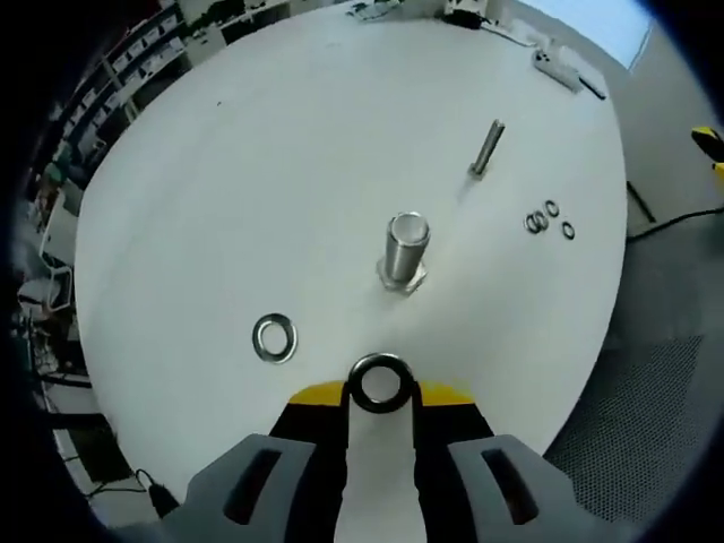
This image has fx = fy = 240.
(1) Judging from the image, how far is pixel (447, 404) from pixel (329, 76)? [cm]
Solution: Estimated: 38.5 cm.
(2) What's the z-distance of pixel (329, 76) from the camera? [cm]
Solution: Looks like 24.8 cm.
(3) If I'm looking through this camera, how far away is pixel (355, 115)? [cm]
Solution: Maybe 21.5 cm.
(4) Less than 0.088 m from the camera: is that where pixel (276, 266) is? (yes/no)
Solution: No.
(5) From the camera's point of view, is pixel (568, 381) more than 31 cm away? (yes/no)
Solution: No.
